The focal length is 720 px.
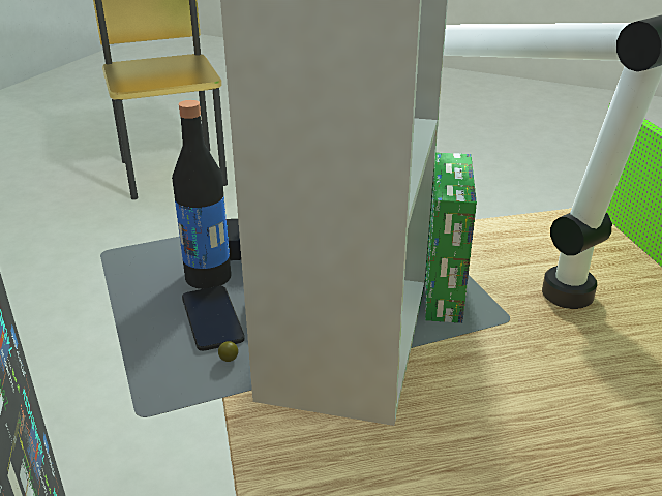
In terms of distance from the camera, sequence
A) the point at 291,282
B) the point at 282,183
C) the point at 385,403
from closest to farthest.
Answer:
the point at 282,183 → the point at 291,282 → the point at 385,403

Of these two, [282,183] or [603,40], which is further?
[603,40]

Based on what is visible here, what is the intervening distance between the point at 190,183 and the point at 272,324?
1.008ft

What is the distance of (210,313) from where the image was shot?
3.591 feet

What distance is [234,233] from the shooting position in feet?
4.058

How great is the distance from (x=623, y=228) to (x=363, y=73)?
818 mm

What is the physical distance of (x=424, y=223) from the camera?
109.9cm

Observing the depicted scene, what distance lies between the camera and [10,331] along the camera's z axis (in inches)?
48.51

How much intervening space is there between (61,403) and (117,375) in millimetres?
168

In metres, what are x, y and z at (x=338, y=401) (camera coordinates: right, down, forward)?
(0.010, 0.194, 0.907)

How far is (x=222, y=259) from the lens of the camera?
115.4 centimetres

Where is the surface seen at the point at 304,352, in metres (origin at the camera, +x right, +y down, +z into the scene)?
(-0.032, 0.128, 0.879)

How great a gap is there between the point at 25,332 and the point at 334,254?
1739 mm

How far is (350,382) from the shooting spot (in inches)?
34.91

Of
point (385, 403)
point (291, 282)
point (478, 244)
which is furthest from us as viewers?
point (478, 244)

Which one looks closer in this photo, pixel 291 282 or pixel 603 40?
pixel 291 282

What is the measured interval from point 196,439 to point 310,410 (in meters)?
1.013

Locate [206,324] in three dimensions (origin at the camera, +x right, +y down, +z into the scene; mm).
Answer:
(-186, 115, 1071)

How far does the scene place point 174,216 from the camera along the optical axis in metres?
2.854

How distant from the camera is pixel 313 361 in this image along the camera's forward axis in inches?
34.73

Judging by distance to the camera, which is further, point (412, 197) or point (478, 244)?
point (478, 244)

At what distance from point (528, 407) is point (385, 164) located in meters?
0.412

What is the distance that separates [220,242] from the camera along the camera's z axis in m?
1.136
